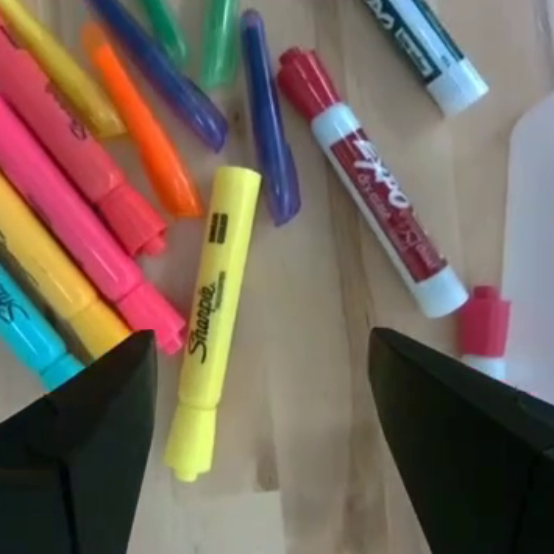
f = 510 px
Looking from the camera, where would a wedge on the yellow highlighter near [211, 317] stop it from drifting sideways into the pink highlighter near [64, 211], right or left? Left.
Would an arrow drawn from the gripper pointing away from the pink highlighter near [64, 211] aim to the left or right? Right.
